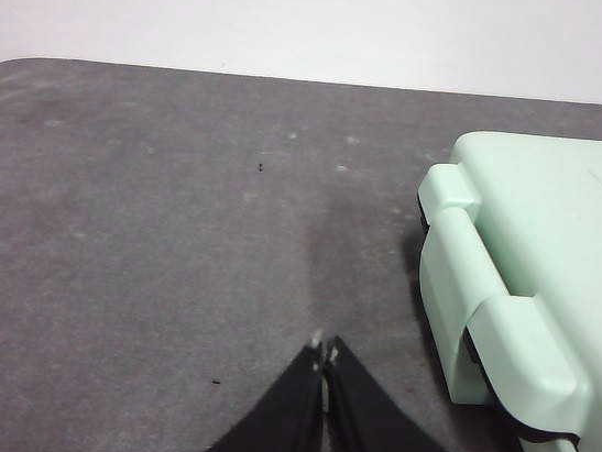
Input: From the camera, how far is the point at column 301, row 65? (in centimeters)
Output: 68.4
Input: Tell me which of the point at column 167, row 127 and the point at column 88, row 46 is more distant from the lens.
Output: point at column 88, row 46
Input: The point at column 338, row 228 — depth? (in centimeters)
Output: 38.0
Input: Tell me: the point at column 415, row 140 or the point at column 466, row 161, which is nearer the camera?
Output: point at column 466, row 161
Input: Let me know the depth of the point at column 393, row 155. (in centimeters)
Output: 49.9
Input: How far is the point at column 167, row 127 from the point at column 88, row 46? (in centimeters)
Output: 24.2
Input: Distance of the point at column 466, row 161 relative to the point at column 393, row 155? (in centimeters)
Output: 19.6
